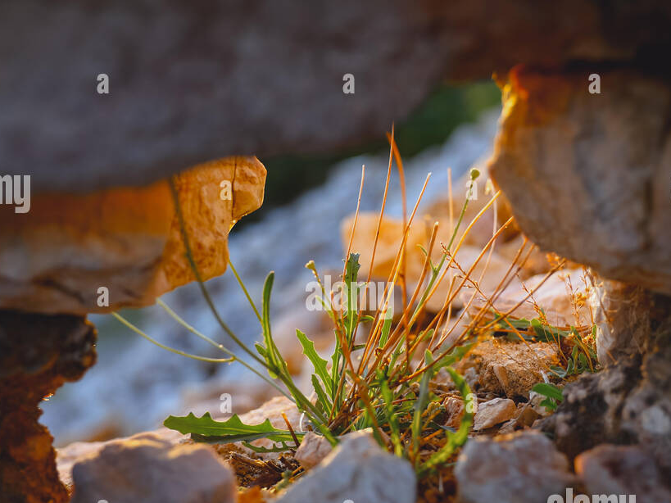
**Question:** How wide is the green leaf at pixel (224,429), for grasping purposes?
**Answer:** Roughly 0.018 m

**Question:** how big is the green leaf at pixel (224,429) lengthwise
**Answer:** Roughly 0.101 m

